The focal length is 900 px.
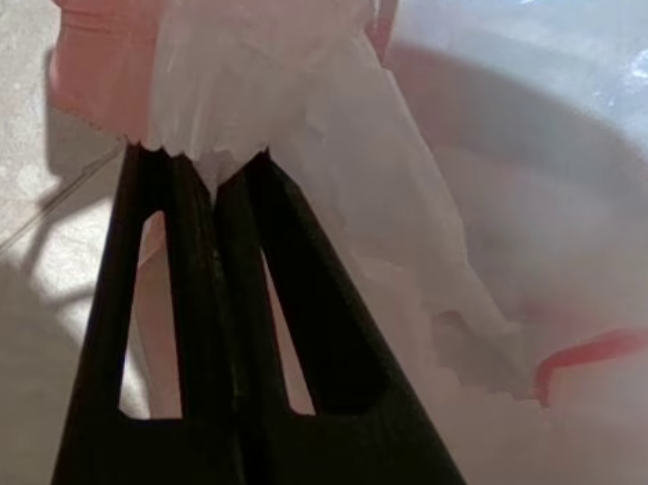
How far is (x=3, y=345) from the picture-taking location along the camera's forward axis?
0.42 m

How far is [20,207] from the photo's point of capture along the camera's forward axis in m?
0.40

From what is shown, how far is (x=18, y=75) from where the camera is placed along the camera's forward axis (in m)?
0.39

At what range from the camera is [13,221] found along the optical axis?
40.5cm
